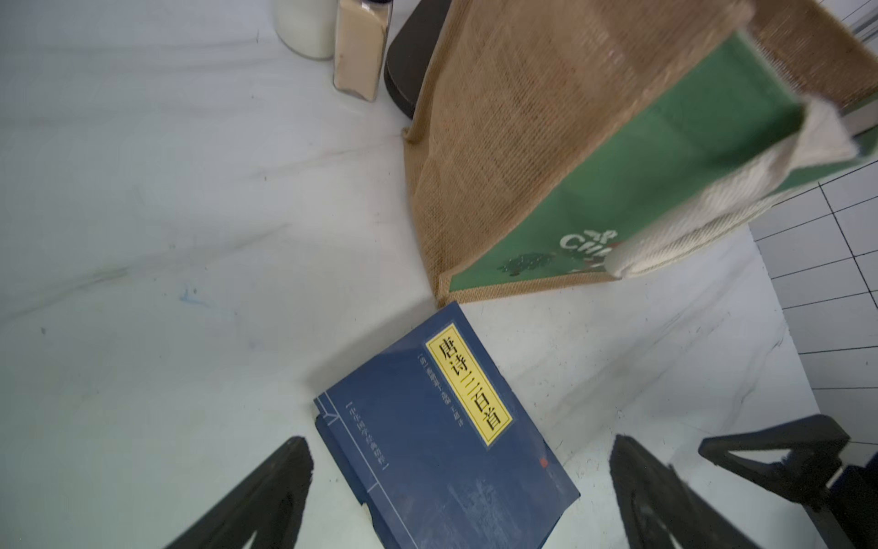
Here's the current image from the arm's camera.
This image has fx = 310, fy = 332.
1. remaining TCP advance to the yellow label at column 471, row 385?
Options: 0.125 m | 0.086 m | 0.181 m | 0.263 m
0.125 m
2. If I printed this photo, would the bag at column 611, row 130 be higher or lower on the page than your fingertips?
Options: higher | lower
higher
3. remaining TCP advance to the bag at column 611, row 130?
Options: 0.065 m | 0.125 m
0.065 m
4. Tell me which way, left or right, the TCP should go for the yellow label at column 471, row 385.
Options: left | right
right
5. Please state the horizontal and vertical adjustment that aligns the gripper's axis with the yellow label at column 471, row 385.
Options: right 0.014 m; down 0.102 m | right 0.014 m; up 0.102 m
right 0.014 m; down 0.102 m
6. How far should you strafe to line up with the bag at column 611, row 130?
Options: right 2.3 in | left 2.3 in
right 2.3 in
